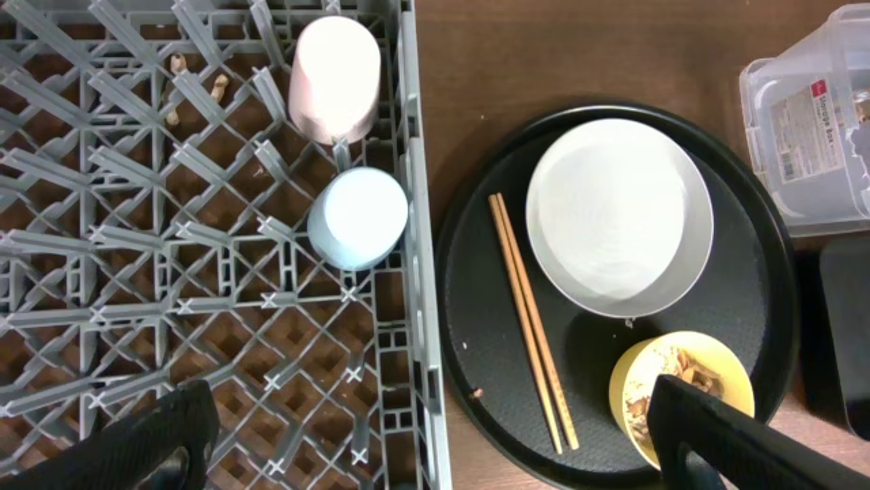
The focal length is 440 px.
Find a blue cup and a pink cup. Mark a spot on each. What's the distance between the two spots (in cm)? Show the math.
Blue cup: pixel (356, 217), depth ≈ 29.2 cm
Pink cup: pixel (335, 78), depth ≈ 30.4 cm
Gap across the image ≈ 9.8 cm
Depth gap = 30.4 − 29.2 = 1.2 cm
Straight-line distance = √(gap across the image² + depth gap²) = √(9.8² + 1.2²) = 9.9 cm
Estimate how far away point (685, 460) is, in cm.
8.3
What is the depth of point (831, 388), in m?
0.406
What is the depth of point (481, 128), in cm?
42.3
